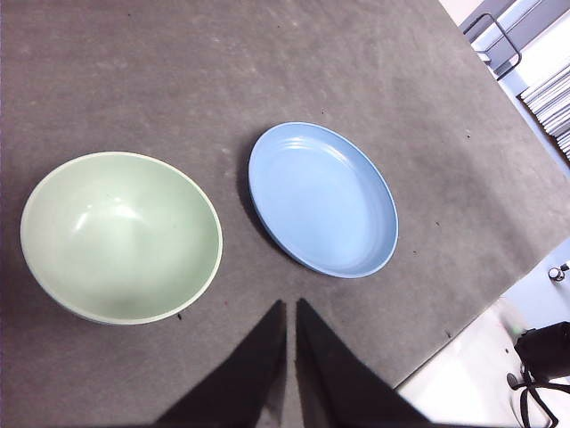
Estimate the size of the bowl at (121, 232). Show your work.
Physical size ~ 13.5 cm
Edges: (121, 152), (121, 324)
Size in the image = 324 - 152 = 172 px
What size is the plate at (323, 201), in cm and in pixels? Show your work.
Physical size ~ 19.9 cm
Edges: (260, 137), (385, 263)
Size in the image = sqrt((385 - 260)**2 + (263 - 137)**2) = 177 px
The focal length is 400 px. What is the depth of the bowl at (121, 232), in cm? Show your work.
Depth = focal length * physical size / size in the image = 400 * 13.5 / 172 = 31.4 cm
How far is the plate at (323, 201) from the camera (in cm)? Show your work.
Depth = focal length * physical size / size in the image = 400 * 19.9 / 177 = 45.0 cm
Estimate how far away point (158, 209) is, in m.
0.356
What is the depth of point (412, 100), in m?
0.718
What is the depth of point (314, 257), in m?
0.431
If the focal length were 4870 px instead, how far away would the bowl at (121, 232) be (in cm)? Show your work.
Depth = focal length * physical size / size in the image = 4870 * 13.5 / 172 = 382.2 cm
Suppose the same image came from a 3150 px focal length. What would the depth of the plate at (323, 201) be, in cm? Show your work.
Depth = focal length * physical size / size in the image = 3150 * 19.9 / 177 = 354.2 cm
